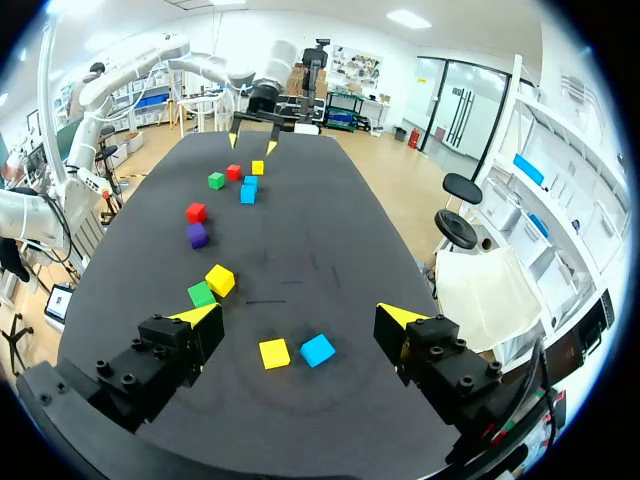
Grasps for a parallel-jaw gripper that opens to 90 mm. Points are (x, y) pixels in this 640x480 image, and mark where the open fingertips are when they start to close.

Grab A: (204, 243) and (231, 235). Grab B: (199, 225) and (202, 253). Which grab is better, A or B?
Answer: B

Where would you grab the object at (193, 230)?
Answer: [[185, 244], [211, 235]]

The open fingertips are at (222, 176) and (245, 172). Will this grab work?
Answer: Yes

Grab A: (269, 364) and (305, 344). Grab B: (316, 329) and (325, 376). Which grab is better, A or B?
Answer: B

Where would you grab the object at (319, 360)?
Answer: [[298, 364], [331, 343]]

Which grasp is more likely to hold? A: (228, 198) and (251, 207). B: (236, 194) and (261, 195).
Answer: B

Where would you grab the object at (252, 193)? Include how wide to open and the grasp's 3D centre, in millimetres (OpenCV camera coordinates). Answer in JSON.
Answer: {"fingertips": [[239, 191], [260, 192]], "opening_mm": 51, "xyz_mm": [-132, -94, 476]}

